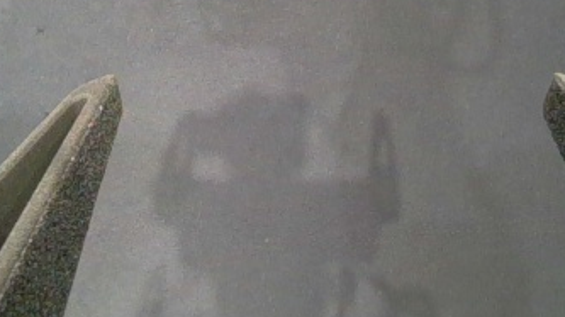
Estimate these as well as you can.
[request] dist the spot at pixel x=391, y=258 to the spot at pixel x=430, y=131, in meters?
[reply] ~0.075 meters
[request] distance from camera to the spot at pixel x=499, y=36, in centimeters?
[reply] ~30.2 centimeters
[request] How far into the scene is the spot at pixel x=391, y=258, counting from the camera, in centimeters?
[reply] ~31.4 centimeters
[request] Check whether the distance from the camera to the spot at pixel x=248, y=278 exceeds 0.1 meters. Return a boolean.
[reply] True
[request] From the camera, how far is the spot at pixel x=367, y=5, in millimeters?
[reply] ~295 millimeters
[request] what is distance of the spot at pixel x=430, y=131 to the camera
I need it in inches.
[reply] ~12.1 inches
